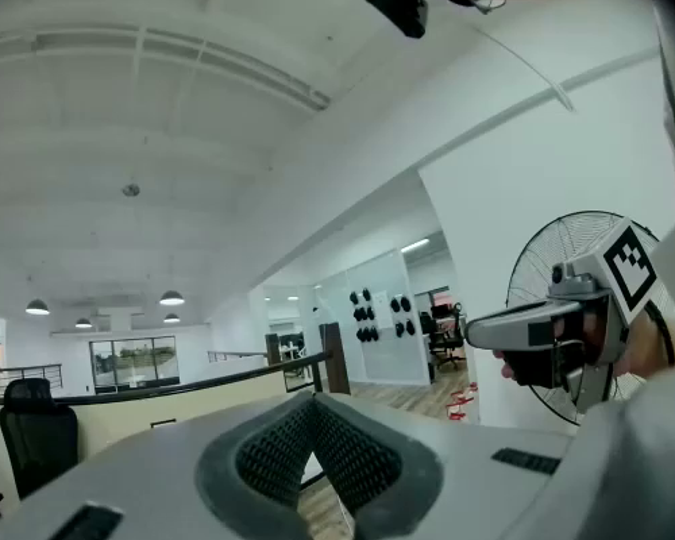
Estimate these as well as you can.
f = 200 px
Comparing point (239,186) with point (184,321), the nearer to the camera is point (239,186).
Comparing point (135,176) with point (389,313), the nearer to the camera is point (135,176).
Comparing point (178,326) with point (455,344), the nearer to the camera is point (455,344).
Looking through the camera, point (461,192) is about 1.15 m away.
